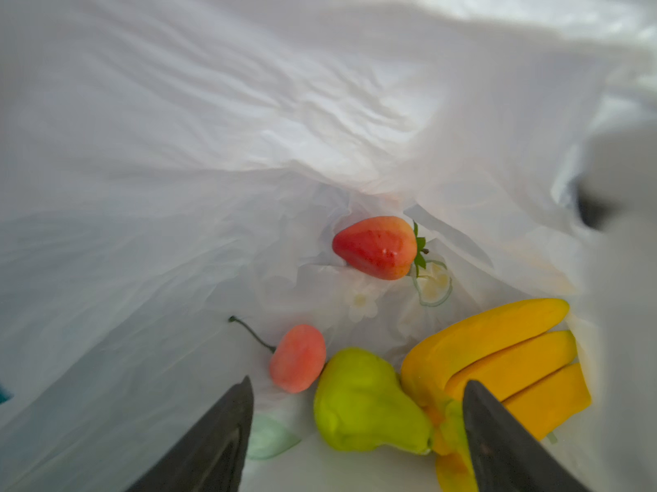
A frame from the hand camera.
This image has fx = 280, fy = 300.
Calling sorted(objects, key=lambda o: o.y) on pixel coordinates with y pointing down, which is last, the green pear or the strawberry at (373, 247)?
=> the green pear
Would a line sliding down from the top of the photo reach the strawberry at (373, 247) before the small pink fruit at (297, 358)?
=> yes
